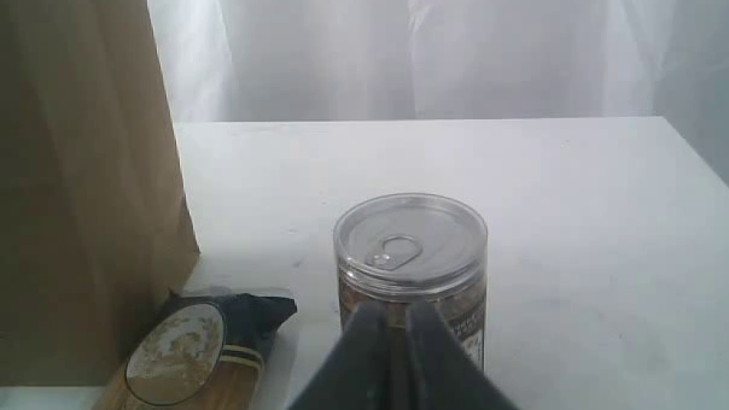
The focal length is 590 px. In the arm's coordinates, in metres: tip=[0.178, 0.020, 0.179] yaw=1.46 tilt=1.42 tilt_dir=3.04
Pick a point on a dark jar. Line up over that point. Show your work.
Dark jar: pixel (410, 277)
Where the gripper would land: below the image
Offset right in the image ~ 0.010 m
Offset up in the image ~ 0.125 m
Image right, in the arm's axes = (cos(yaw), sin(yaw)) = (cos(1.46), sin(1.46)) = (0.111, 0.994)
Image up, in the arm's axes = (-sin(yaw), cos(yaw)) = (-0.994, 0.111)
Move = offset right * image right + offset up * image up = 0.010 * (0.111, 0.994) + 0.125 * (-0.994, 0.111) = (-0.123, 0.024) m
Target = tip + move = (0.178, 0.020) + (-0.123, 0.024) = (0.055, 0.044) m
Length of the move = sqrt((-0.123)**2 + 0.024**2) = 0.125 m
Lined up before moving (within 0.02 m)? 0.125 >= 0.02, so no
